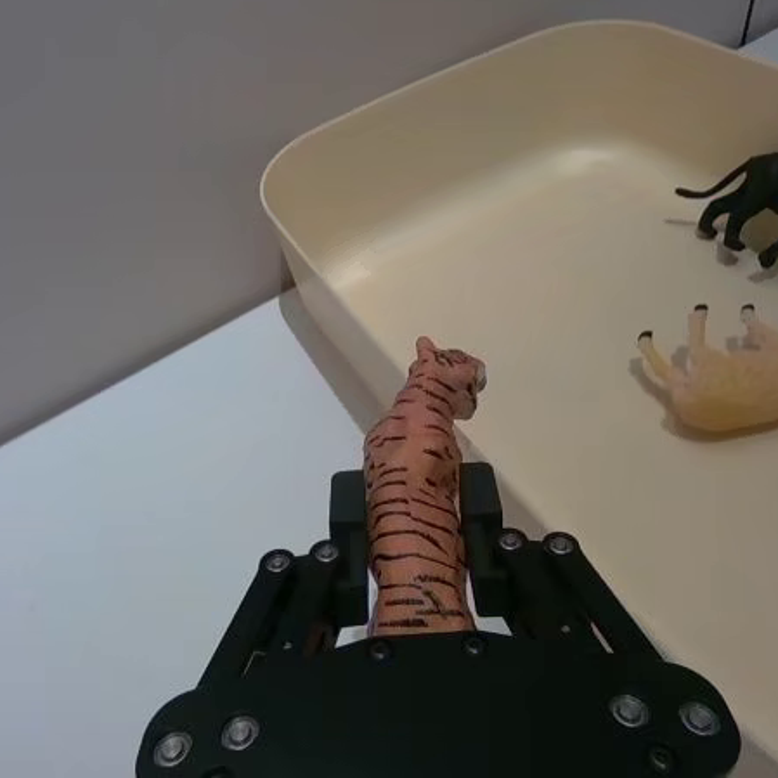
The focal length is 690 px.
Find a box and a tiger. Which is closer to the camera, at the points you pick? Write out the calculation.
Box: pixel (343, 188), depth ≈ 36.2 cm
Tiger: pixel (418, 505), depth ≈ 15.7 cm
Compare the depths: 15.7 < 36.2
Closer to the camera: tiger
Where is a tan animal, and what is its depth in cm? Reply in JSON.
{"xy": [768, 390], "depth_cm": 27.2}
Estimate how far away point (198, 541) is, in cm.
28.8
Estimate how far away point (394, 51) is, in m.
0.341
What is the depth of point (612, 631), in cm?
13.1
